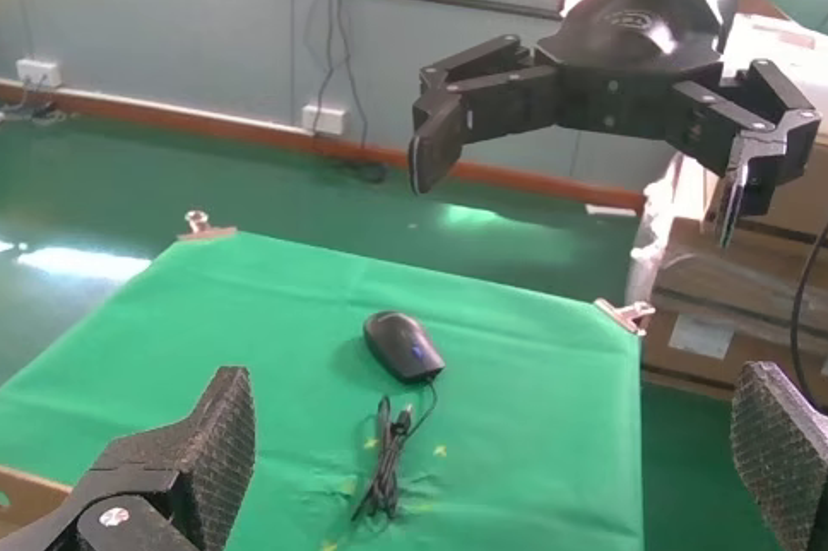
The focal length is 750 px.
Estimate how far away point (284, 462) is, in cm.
64.6
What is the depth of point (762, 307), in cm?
182.2
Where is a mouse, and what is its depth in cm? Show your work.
Location: (406, 346)
Edge pixels: (382, 366), (424, 328)
Apparent span = √((424 - 382)² + (366 - 328)²) = 57 px
Real span ≈ 5.9 cm
Depth = focal length · real span / apparent span = 750 · 5.9 / 57 = 77.6 cm
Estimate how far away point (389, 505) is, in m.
0.61
